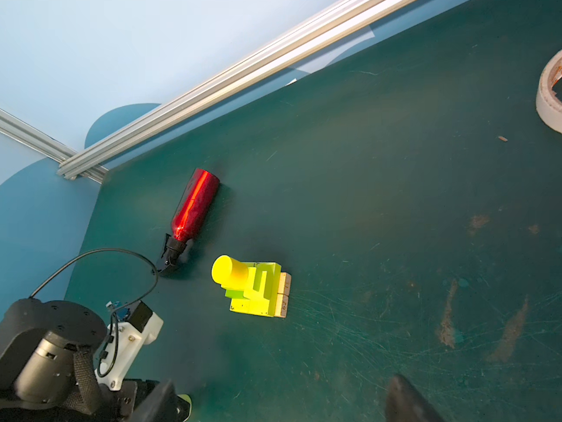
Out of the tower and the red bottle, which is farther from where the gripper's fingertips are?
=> The red bottle
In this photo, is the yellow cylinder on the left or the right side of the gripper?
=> Left
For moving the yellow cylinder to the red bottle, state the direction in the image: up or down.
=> Up
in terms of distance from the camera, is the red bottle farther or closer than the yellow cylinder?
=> Farther
